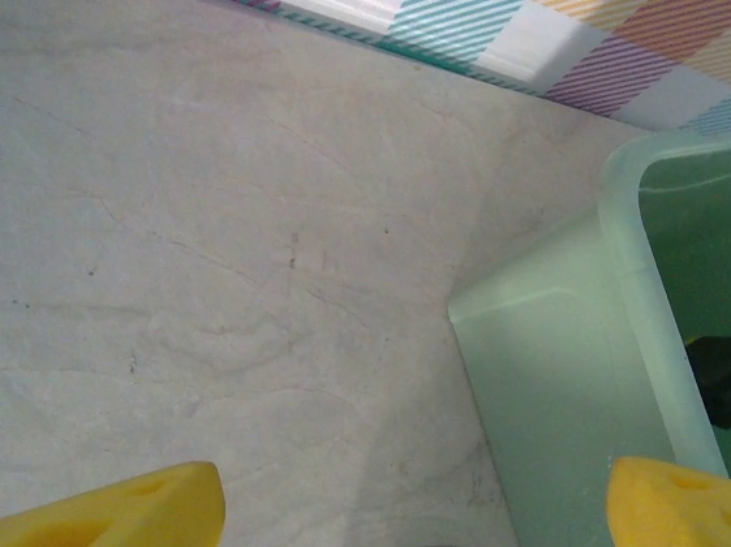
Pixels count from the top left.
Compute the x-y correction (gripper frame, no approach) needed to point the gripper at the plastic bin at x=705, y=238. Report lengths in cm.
right: 24.7 cm, then down: 7.3 cm

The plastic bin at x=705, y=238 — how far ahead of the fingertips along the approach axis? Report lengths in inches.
around 13.1 in

